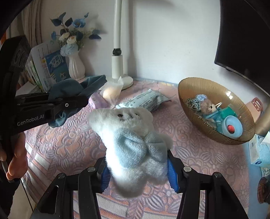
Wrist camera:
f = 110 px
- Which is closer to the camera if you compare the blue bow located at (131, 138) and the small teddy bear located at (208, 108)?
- The blue bow.
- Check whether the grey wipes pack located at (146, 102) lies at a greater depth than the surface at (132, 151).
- Yes.
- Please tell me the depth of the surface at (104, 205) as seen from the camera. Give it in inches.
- 4.7 in.
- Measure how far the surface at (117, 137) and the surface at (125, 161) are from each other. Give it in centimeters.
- 2.1 cm.
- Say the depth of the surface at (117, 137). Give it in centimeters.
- 8.3 cm.
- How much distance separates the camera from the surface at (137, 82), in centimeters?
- 43.8 cm.
